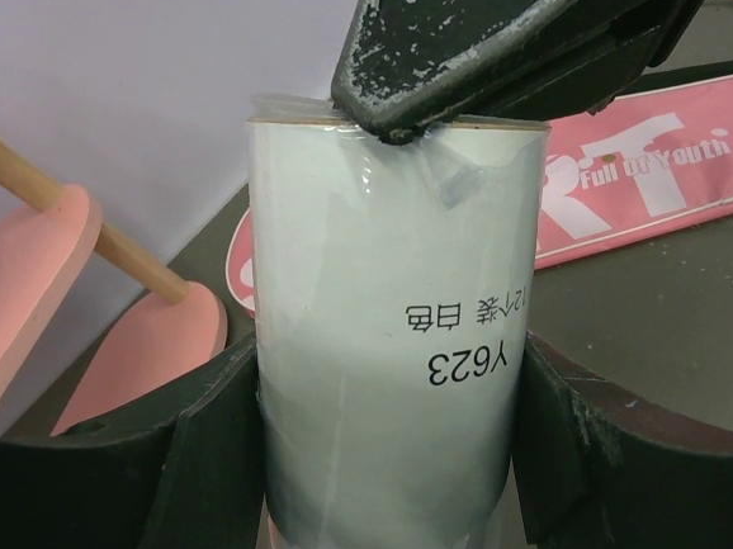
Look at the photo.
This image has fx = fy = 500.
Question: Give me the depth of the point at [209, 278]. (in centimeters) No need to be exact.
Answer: 61 centimeters

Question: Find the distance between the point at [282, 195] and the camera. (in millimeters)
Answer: 86 millimeters

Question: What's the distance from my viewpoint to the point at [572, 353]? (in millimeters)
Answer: 366 millimeters

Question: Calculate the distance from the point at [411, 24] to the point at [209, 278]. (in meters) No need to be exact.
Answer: 0.57 meters

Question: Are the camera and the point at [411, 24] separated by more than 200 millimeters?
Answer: no

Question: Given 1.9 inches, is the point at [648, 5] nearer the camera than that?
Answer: no

